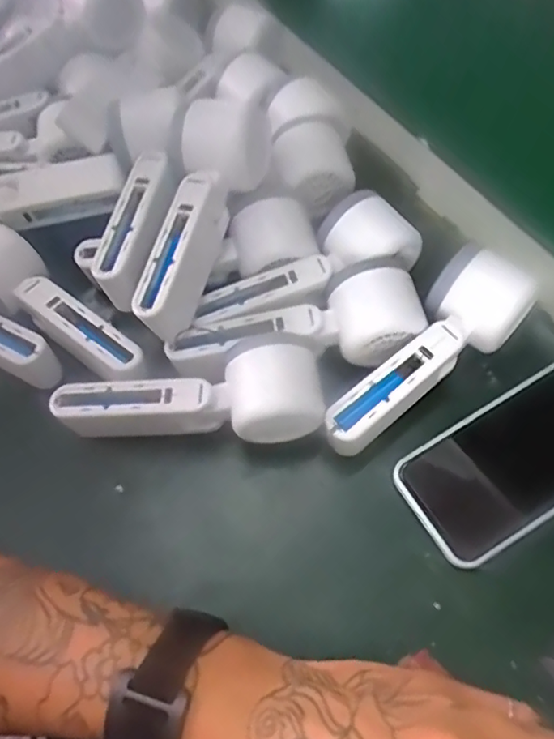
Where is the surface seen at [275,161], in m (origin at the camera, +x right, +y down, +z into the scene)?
(-0.001, -0.151, 0.413)

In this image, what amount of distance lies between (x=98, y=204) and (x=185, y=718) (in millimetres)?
351

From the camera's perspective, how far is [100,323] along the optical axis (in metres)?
0.380

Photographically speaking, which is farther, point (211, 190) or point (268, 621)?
point (211, 190)

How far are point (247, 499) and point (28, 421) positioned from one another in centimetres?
19.2

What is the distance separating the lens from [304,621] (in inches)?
12.99

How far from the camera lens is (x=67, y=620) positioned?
273 millimetres

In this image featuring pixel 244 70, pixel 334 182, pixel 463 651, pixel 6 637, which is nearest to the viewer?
pixel 6 637

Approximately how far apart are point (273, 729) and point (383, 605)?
0.383 feet

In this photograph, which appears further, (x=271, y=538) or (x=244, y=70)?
(x=244, y=70)

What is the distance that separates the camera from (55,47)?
1.582 ft

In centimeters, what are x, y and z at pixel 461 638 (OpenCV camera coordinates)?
(10.4, 15.1, 31.9)

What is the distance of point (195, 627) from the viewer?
10.68 inches

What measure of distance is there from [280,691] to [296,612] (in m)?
0.086

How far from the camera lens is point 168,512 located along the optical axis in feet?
1.195

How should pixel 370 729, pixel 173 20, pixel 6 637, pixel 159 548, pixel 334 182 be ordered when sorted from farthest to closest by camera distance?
pixel 173 20
pixel 334 182
pixel 159 548
pixel 6 637
pixel 370 729

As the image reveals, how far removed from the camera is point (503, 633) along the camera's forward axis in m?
0.320

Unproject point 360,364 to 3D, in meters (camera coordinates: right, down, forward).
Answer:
(0.055, -0.003, 0.374)

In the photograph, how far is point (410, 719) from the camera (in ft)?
0.737

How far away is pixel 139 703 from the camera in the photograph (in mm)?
244

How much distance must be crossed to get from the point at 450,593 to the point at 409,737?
0.123 metres

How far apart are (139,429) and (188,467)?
0.041 meters

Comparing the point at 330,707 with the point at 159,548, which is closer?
the point at 330,707
